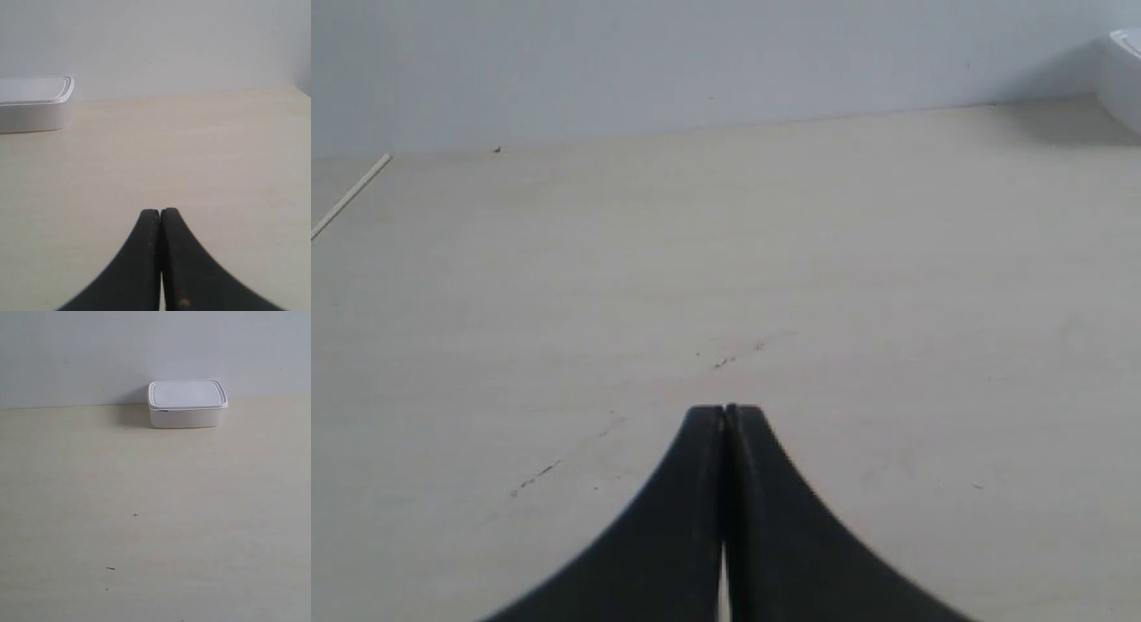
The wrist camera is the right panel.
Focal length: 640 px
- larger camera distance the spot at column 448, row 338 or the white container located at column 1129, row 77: white container located at column 1129, row 77
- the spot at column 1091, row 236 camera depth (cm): 45.1
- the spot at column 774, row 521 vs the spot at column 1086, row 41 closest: spot at column 774, row 521
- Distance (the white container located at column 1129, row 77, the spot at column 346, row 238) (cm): 69.4
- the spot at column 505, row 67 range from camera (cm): 64.3
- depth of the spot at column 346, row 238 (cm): 55.8
